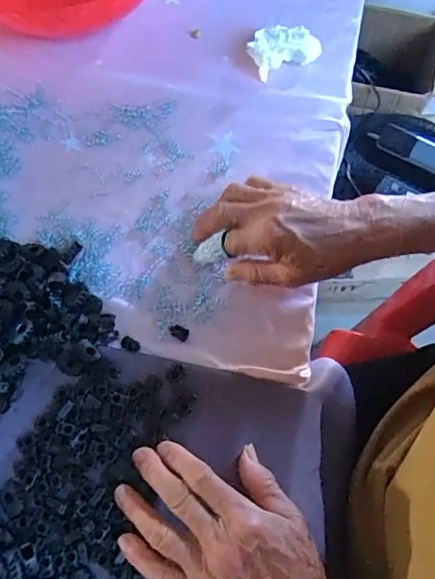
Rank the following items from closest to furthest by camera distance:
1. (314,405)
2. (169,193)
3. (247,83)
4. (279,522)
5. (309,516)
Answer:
(279,522) → (309,516) → (314,405) → (169,193) → (247,83)

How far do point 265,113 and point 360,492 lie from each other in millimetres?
357

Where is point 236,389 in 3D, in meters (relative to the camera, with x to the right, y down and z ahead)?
(0.015, 0.078, 0.373)

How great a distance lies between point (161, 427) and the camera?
35.6cm

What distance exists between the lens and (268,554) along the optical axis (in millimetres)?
293

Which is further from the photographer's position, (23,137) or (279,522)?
(23,137)

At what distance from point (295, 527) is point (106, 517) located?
0.131m

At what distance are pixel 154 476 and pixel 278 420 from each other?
0.333 ft

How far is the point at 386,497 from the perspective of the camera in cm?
34.2

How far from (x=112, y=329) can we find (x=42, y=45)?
33.7 cm

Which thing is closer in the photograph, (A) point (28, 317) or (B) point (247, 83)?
(A) point (28, 317)

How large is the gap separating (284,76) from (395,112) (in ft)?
1.579

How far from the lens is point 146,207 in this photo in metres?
0.436

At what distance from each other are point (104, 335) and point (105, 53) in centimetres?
31.7

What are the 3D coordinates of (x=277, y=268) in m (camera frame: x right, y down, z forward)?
(0.046, -0.017, 0.363)

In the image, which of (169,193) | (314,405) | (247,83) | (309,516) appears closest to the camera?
(309,516)

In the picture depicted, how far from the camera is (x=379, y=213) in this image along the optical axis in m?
0.350

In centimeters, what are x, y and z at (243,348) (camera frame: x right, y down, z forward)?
(2.2, 4.8, 39.1)

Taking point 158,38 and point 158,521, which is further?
point 158,38

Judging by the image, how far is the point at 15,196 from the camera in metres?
0.440

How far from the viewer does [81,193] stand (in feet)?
1.456

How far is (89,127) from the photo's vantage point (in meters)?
0.473

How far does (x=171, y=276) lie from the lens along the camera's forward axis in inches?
16.17
